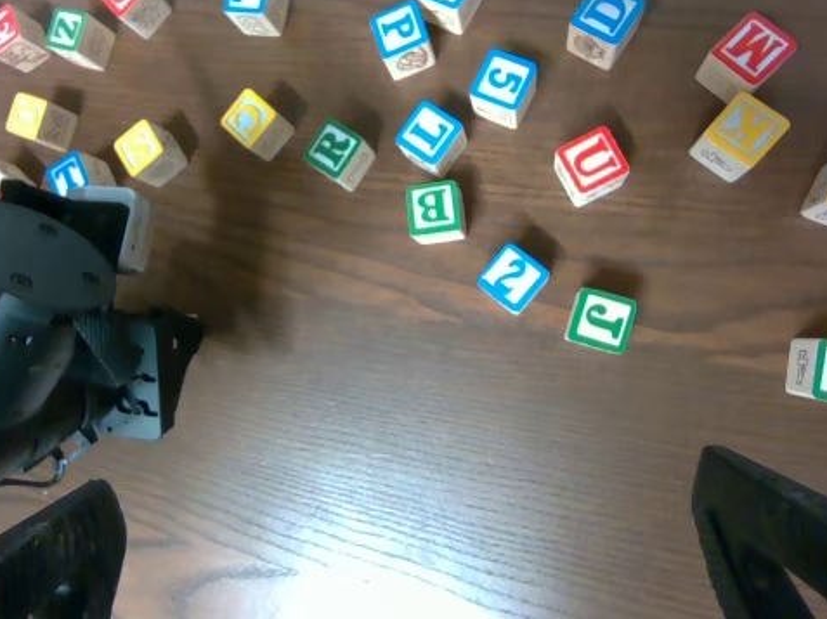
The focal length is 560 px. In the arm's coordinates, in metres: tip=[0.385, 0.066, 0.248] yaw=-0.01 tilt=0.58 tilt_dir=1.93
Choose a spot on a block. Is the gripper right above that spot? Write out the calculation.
Block: pixel (749, 54)
Going straight down, the gripper lands at: (488, 407)
Gap right in the picture ≈ 0.140 m
Gap up in the picture ≈ 0.186 m
Picture right, in the arm's axes = (cos(yaw), sin(yaw)) = (cos(-0.01), sin(-0.01)) = (1.000, -0.010)
Picture up, in the arm's axes = (-sin(yaw), cos(yaw)) = (0.010, 1.000)
Move = gap right * picture right + gap up * picture up = 0.140 * (1.000, -0.010) + 0.186 * (0.010, 1.000) = (0.142, 0.185) m
New position = tip + move = (0.385, 0.066) + (0.142, 0.185) = (0.527, 0.251) m
Distance to move = sqrt(0.142^2 + 0.185^2) = 0.233 m
Lined up (within 0.02 m)? 0.233 >= 0.02, so no
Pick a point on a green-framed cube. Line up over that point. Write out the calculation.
Green-framed cube: pixel (604, 314)
Going straight down, the gripper lands at: (488, 407)
Gap right in the picture ≈ 0.064 m
Gap up in the picture ≈ 0.053 m
Picture right, in the arm's axes = (cos(yaw), sin(yaw)) = (cos(-0.01), sin(-0.01)) = (1.000, -0.010)
Picture up, in the arm's axes = (-sin(yaw), cos(yaw)) = (0.010, 1.000)
Move = gap right * picture right + gap up * picture up = 0.064 * (1.000, -0.010) + 0.053 * (0.010, 1.000) = (0.065, 0.052) m
New position = tip + move = (0.385, 0.066) + (0.065, 0.052) = (0.450, 0.118) m
Distance to move = sqrt(0.065^2 + 0.052^2) = 0.083 m
Lined up already (within 0.02 m)? 0.083 >= 0.02, so no
